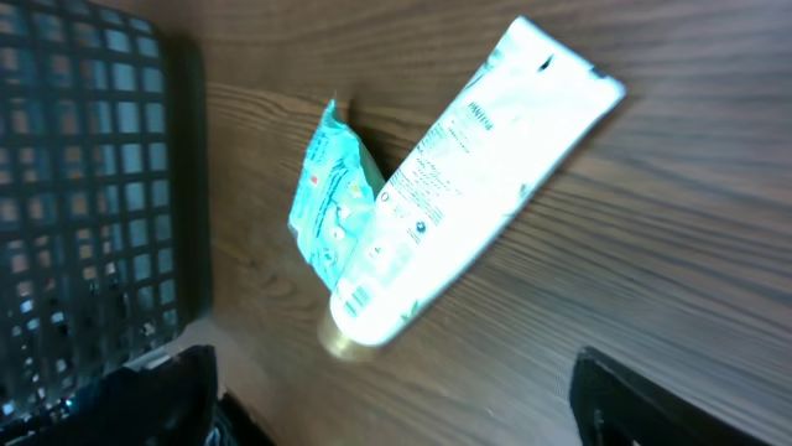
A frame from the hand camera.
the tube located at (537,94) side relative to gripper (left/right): right
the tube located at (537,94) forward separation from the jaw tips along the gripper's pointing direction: 9.3 cm
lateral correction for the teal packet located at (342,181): left: 3.2 cm
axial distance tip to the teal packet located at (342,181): 16.0 cm
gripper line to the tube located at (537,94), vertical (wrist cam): up: 5.1 cm
